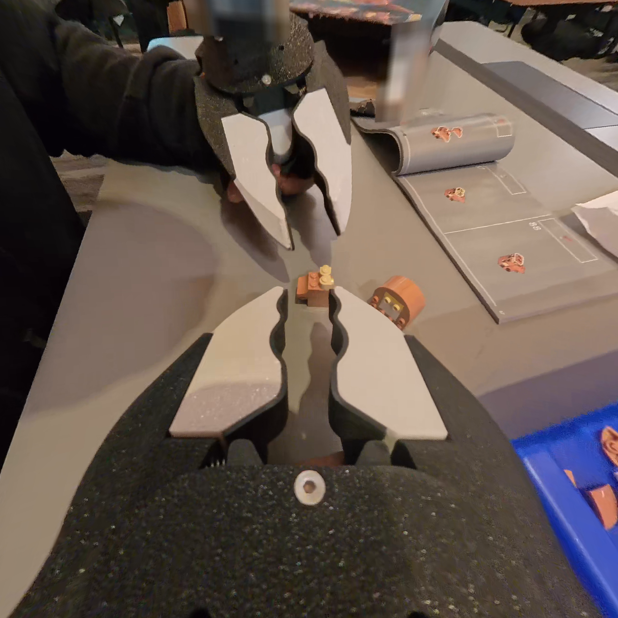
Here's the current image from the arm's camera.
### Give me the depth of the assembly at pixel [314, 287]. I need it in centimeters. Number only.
18.3

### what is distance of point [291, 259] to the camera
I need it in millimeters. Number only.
228

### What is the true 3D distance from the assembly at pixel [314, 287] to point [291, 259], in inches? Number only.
2.2

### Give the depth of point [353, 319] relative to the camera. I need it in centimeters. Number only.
10.3

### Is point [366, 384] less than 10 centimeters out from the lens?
yes

